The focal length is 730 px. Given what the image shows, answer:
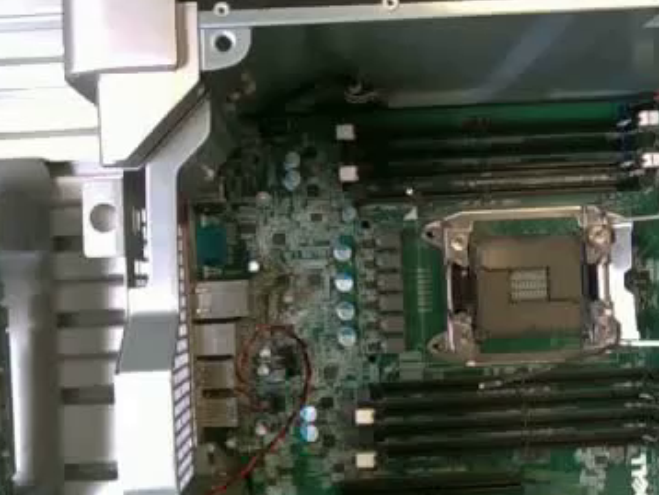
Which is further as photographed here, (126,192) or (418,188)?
(418,188)

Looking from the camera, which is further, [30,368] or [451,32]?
[30,368]

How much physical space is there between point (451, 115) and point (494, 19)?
0.379ft

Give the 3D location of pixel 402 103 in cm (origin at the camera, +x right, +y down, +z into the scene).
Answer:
(3.6, -7.1, 36.2)

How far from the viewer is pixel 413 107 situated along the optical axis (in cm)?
36.4

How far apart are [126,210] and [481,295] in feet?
0.644

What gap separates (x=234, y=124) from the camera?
1.008 ft

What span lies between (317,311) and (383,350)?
0.038 m

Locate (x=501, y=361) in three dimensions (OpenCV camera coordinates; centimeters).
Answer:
(8.5, 5.6, 35.8)

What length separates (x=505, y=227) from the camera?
1.191ft

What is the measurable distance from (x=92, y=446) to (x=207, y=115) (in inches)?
8.69

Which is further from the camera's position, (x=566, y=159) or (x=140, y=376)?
(x=566, y=159)

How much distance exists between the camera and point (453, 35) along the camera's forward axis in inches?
10.60

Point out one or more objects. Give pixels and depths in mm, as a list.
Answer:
- motherboard (295, 234): 361 mm

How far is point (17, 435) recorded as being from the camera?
365 mm

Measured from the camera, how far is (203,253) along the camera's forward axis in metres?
0.349

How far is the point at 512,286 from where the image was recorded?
360 mm

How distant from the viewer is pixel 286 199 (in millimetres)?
362
